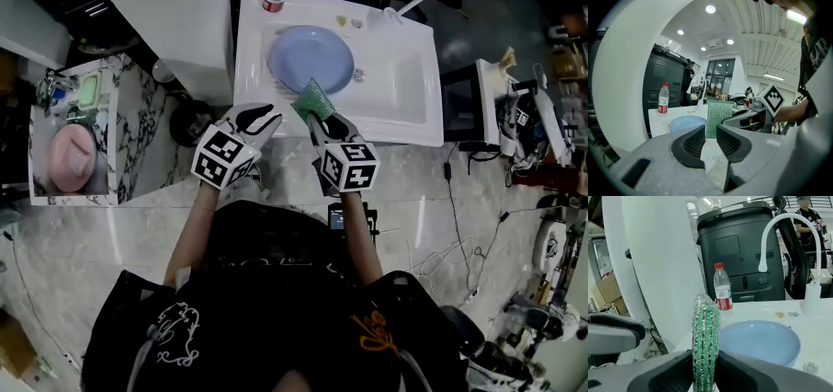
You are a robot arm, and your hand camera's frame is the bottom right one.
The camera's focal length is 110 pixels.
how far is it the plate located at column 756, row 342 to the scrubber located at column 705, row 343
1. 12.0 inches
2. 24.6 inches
1
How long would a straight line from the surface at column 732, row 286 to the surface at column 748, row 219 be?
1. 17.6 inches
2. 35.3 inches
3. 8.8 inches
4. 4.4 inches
1
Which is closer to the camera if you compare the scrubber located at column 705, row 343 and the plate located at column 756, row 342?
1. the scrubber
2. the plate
1
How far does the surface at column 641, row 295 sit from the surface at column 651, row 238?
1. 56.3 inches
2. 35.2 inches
2
